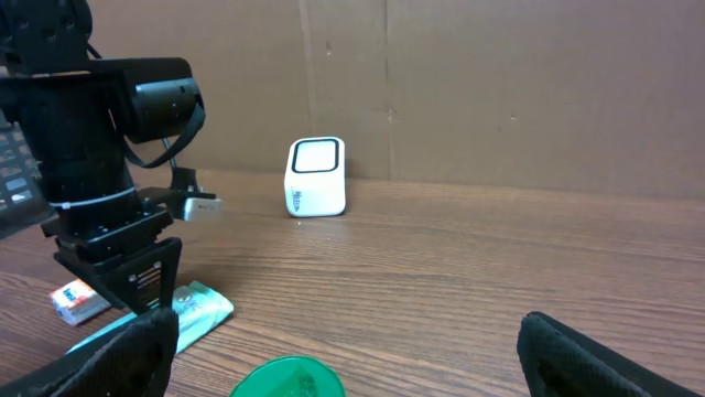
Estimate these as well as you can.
Exercise: find the lateral displacement from the fingertips to the small red-and-white box seen at <77, 300>. Answer in cm.
Answer:
27.9 centimetres to the left.
Distance from the jaw tips to the small red-and-white box seen at <77, 300> along the approach axis? Answer in cm.
Answer:
21.1 centimetres.
